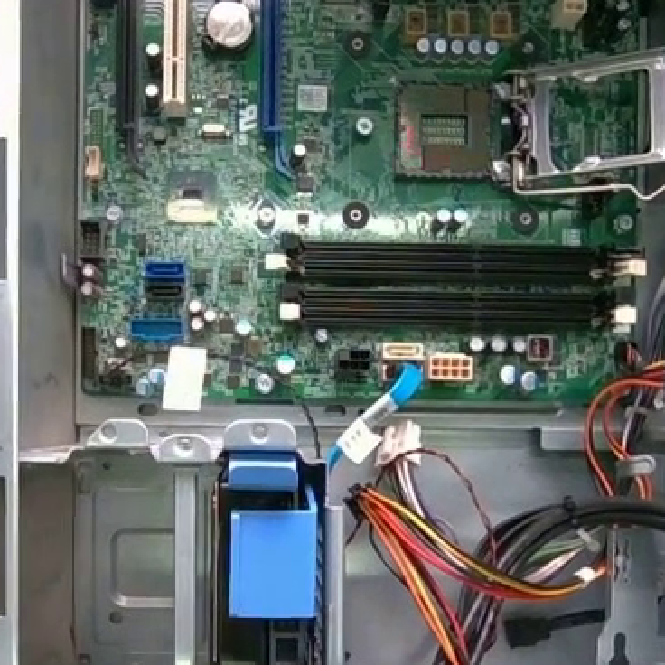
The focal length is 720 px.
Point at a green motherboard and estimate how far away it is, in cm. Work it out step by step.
Pixel: (291, 187)
Endpoints: (81, 194), (634, 203)
Size in pixels = √((634 − 81)² + (203 − 194)²) = 553 px
Real size ≈ 24.0 cm
Depth = focal length × real size / size in pixels = 720 × 24.0 / 553 = 31.2 cm
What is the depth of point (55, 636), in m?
0.281
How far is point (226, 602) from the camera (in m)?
0.175
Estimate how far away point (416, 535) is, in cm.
25.7
